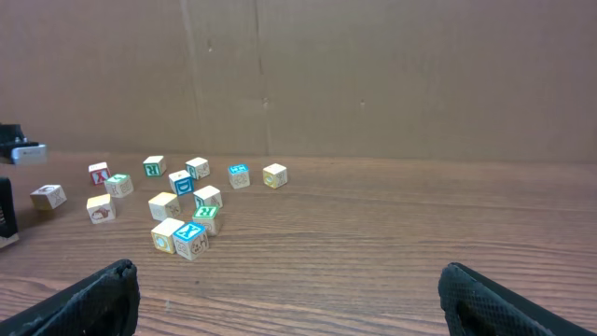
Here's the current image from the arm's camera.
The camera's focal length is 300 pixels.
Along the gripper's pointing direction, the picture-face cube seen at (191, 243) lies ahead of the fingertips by 0.218 meters.
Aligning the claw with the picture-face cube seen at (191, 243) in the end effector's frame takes 0.126 meters to the left and 0.162 meters down.
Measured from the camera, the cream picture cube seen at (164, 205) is 0.434 meters away.
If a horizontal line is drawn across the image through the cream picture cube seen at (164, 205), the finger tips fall below it.
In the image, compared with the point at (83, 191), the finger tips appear lower.
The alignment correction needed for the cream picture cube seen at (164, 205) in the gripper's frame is 0.190 meters to the left and 0.160 meters down.
